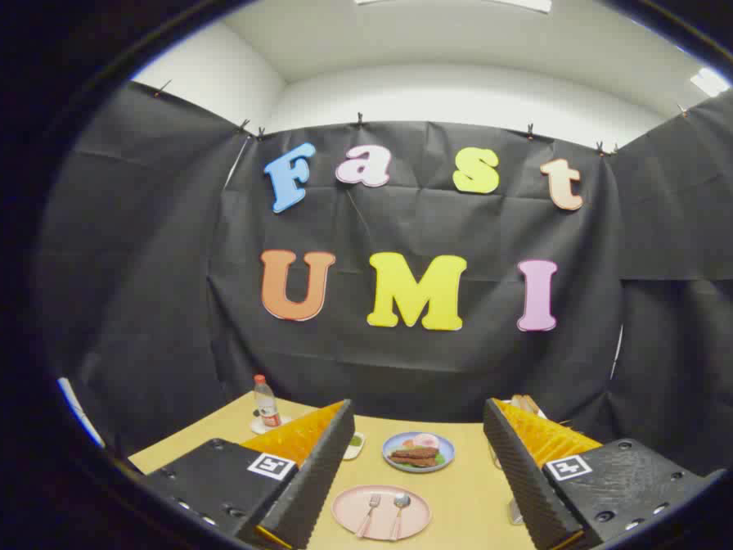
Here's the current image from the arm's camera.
How far is the surface at [474, 180] located from the surface at [490, 359]? (in centimetres) Answer in JSON. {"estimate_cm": 82.2}
The surface at [478, 155] from the surface at [347, 259], distance? (in centimetres) Answer in JSON. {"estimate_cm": 75.9}
Locate the blue plate and estimate the distance from the camera (centimetres). Answer in JSON. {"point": [419, 451], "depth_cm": 55.2}
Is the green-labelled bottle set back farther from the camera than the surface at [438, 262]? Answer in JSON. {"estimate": null}
Find the small bottle and give the pixel. Answer in JSON. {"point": [266, 403]}
